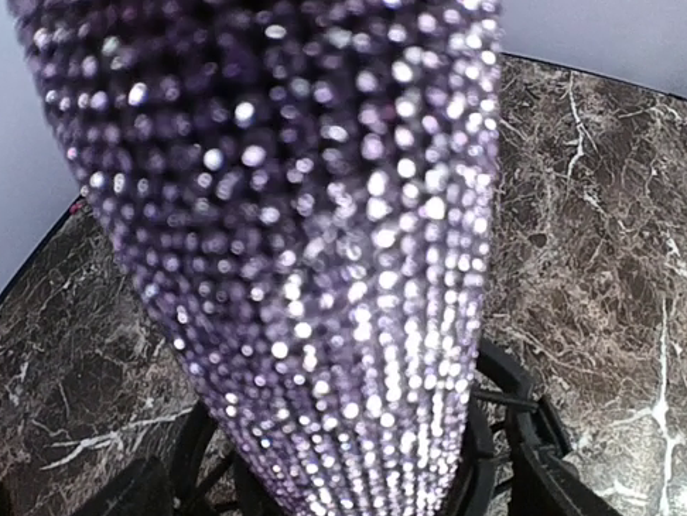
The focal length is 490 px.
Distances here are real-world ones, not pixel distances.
* **line length point (102, 310) to point (102, 375):** 7 cm.
* **depth gap point (553, 122) vs point (102, 310):** 8 cm.
* **d(point (127, 392), point (568, 233)):** 39 cm.
* **measured distance point (673, 410) to point (609, 252):** 15 cm.
